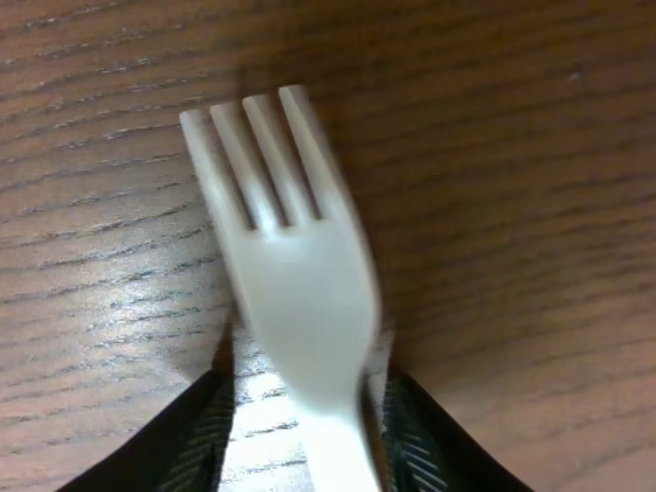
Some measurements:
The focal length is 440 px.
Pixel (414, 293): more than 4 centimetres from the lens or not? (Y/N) Y
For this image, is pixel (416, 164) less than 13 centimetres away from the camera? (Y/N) Y
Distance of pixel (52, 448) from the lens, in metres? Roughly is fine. 0.10
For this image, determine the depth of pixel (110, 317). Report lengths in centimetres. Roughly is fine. 9
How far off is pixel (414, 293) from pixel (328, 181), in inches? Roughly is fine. 1
